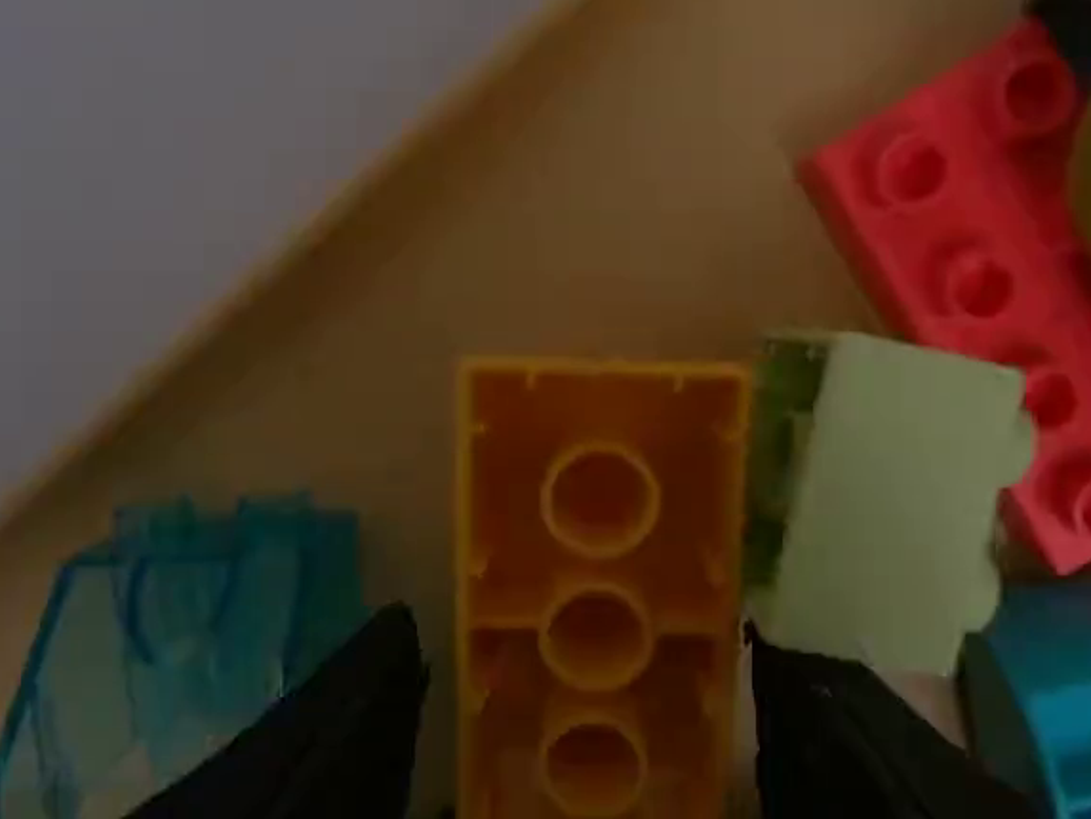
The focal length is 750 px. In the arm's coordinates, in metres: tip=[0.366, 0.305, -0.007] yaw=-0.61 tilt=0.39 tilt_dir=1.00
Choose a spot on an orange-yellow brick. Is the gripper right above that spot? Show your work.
Orange-yellow brick: at (602, 562)
Going straight down, the gripper lands at: (589, 639)
Error right in the image ≈ 0.001 m
Error up in the image ≈ 0.014 m
Image right, in the arm's axes = (cos(yaw), sin(yaw)) = (cos(-0.61), sin(-0.61)) = (0.820, -0.573)
Image up, in the arm's axes = (-sin(yaw), cos(yaw)) = (0.573, 0.820)
Move = error right × image right + error up × image up = 0.001 × (0.820, -0.573) + 0.014 × (0.573, 0.820) = (0.009, 0.011) m
Target = tip + move = (0.366, 0.305) + (0.009, 0.011) = (0.375, 0.316) m
Length of the move = √(0.009² + 0.011²) = 0.014 m
Lined up (within 0.02 m)? 0.014 < 0.02, so yes
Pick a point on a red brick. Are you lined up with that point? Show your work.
Red brick: at (979, 277)
Going straight down, the gripper lands at: (589, 639)
Error right in the image ≈ 0.049 m
Error up in the image ≈ 0.047 m
Image right, in the arm's axes = (cos(yaw), sin(yaw)) = (cos(-0.61), sin(-0.61)) = (0.820, -0.573)
Image up, in the arm's axes = (-sin(yaw), cos(yaw)) = (0.573, 0.820)
Move = error right × image right + error up × image up = 0.049 × (0.820, -0.573) + 0.047 × (0.573, 0.820) = (0.067, 0.010) m
Target = tip + move = (0.366, 0.305) + (0.067, 0.010) = (0.433, 0.315) m
Length of the move = √(0.067² + 0.010²) = 0.068 m
Lined up (within 0.02 m)? 0.068 ≥ 0.02, so no
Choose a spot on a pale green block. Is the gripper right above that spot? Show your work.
Pale green block: at (893, 498)
Going straight down, the gripper lands at: (589, 639)
Error right in the image ≈ 0.031 m
Error up in the image ≈ 0.023 m
Image right, in the arm's axes = (cos(yaw), sin(yaw)) = (cos(-0.61), sin(-0.61)) = (0.820, -0.573)
Image up, in the arm's axes = (-sin(yaw), cos(yaw)) = (0.573, 0.820)
Move = error right × image right + error up × image up = 0.031 × (0.820, -0.573) + 0.023 × (0.573, 0.820) = (0.039, 0.001) m
Target = tip + move = (0.366, 0.305) + (0.039, 0.001) = (0.405, 0.306) m
Length of the move = √(0.039² + 0.001²) = 0.039 m
Lined up (within 0.02 m)? 0.039 ≥ 0.02, so no
